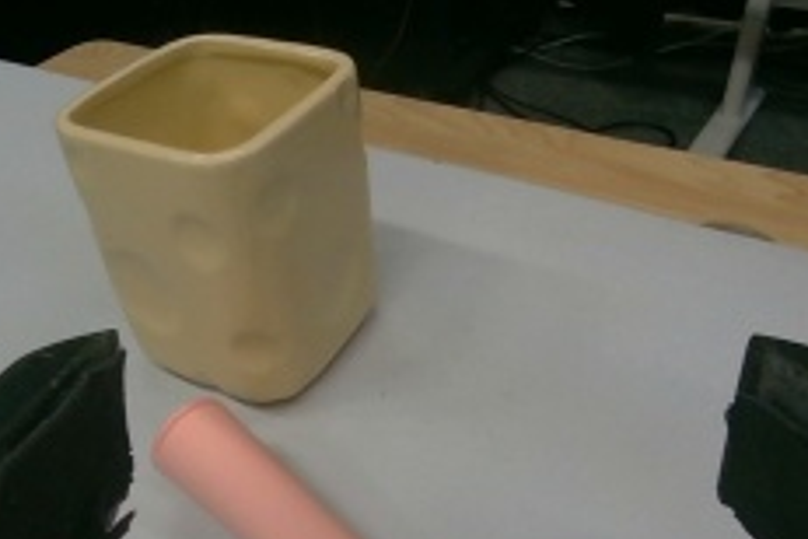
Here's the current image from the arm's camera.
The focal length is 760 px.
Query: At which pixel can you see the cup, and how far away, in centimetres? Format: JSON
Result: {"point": [225, 204], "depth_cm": 23}
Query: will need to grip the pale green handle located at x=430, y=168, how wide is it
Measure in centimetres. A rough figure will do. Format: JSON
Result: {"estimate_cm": null}
